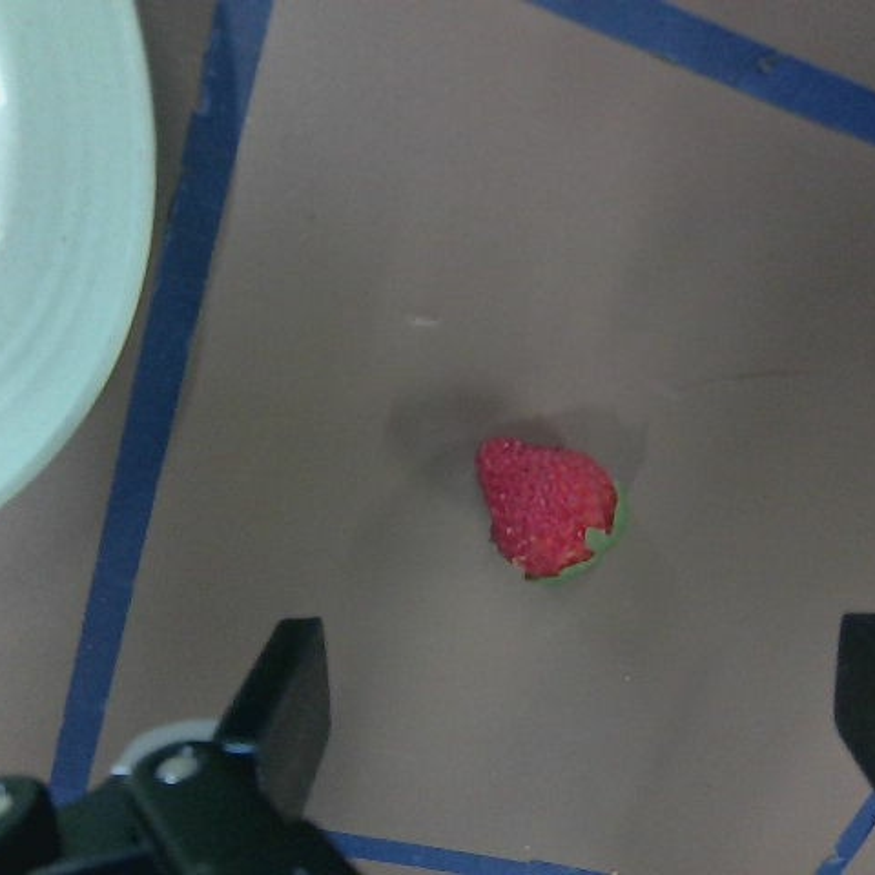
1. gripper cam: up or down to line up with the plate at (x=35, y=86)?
up
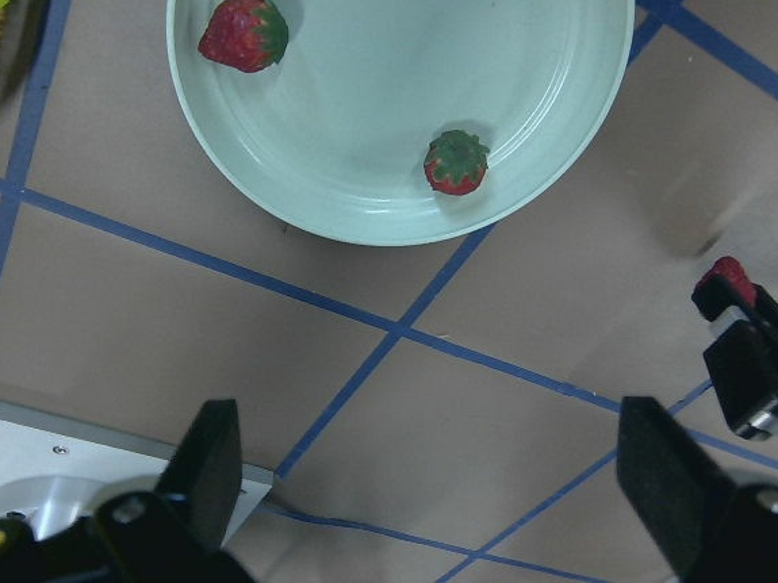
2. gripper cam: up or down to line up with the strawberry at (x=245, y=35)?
up
